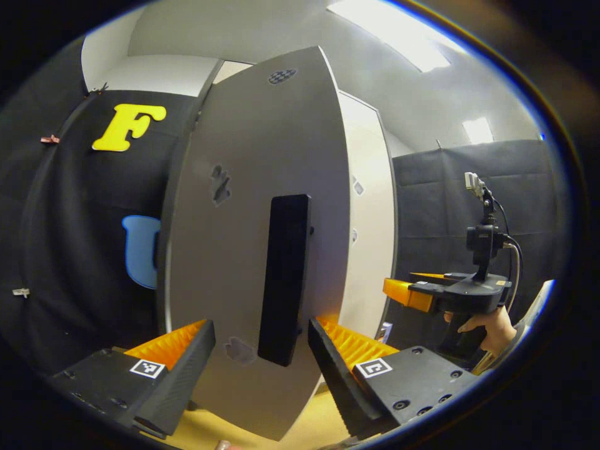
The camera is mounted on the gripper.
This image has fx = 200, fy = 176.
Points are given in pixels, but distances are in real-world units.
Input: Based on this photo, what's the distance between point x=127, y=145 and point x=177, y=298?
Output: 0.759 m
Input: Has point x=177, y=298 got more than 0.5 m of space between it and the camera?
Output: no
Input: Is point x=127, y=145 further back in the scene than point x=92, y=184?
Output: yes
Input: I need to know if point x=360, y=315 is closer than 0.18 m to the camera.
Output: no
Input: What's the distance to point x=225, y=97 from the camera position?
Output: 0.259 m
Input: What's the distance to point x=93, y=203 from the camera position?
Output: 0.420 m
